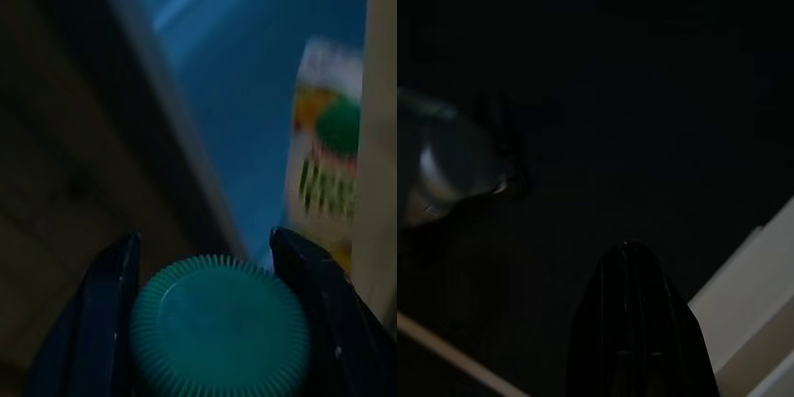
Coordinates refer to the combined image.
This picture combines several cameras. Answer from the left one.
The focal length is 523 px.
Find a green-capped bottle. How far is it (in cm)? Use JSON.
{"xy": [217, 353], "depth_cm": 7.9}
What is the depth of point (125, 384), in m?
0.078
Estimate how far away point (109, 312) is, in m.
0.081
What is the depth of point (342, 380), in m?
0.072
